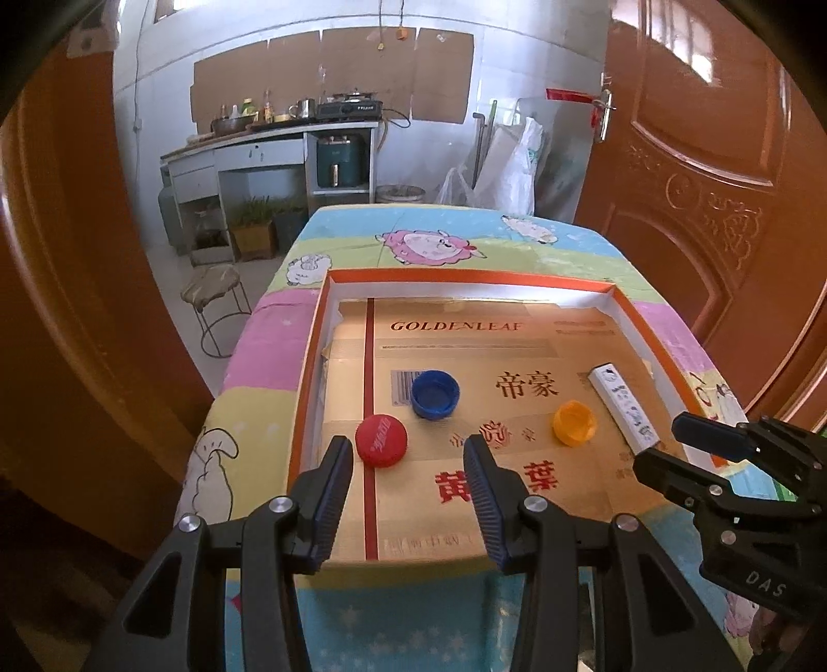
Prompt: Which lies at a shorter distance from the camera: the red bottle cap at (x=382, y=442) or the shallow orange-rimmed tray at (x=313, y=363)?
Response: the red bottle cap

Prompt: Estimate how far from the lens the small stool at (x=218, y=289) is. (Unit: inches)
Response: 37.9 in

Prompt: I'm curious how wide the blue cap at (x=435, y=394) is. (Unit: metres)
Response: 0.031 m

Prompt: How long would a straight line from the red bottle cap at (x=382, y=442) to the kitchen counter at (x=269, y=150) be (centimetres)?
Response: 159.9 cm

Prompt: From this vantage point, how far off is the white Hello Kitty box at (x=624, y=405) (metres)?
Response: 0.197 m

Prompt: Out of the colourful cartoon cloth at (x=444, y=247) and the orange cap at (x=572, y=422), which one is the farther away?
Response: the colourful cartoon cloth

